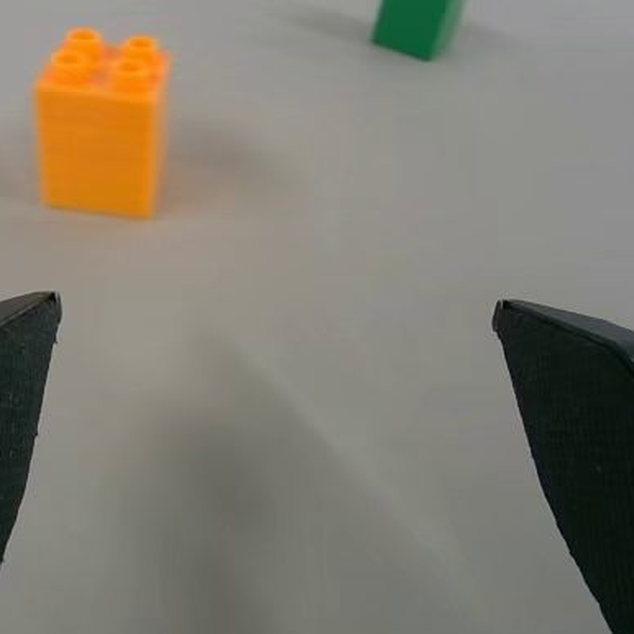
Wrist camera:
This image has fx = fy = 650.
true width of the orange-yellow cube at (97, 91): 35 mm
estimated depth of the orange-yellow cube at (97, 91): 173 mm
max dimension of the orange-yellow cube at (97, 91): 50 mm
